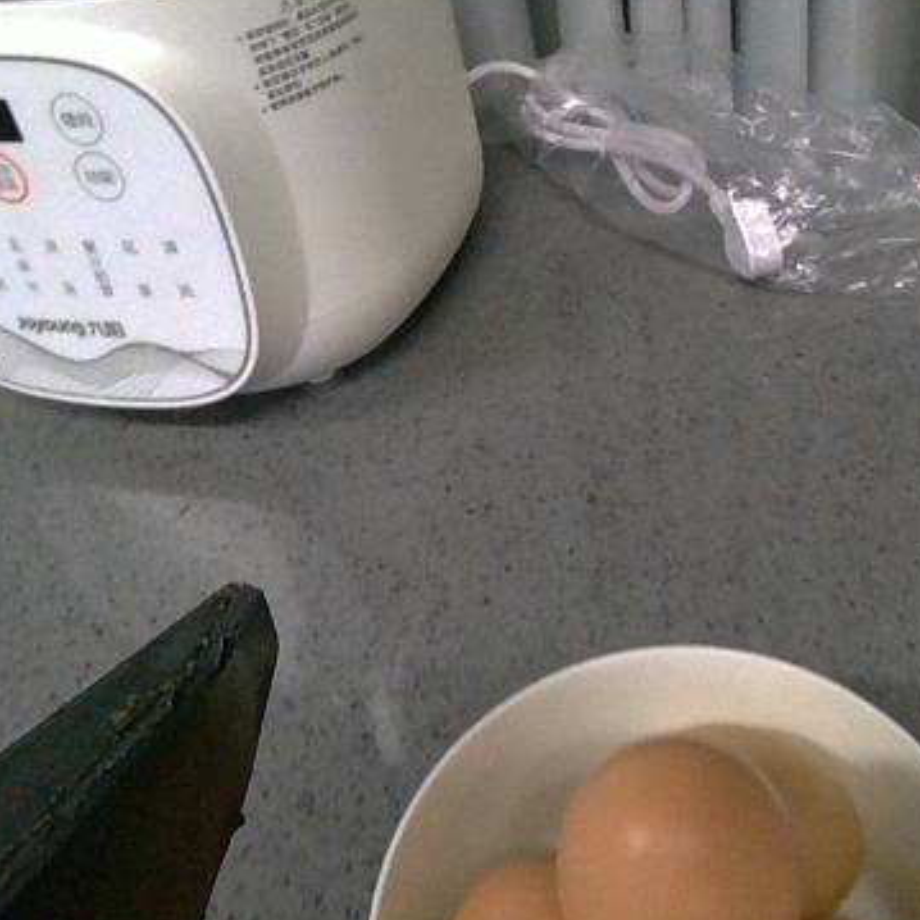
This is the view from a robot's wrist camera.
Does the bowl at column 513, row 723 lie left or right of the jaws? Left.
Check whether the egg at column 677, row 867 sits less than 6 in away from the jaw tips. yep
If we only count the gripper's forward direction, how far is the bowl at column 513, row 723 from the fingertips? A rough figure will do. 3 in.
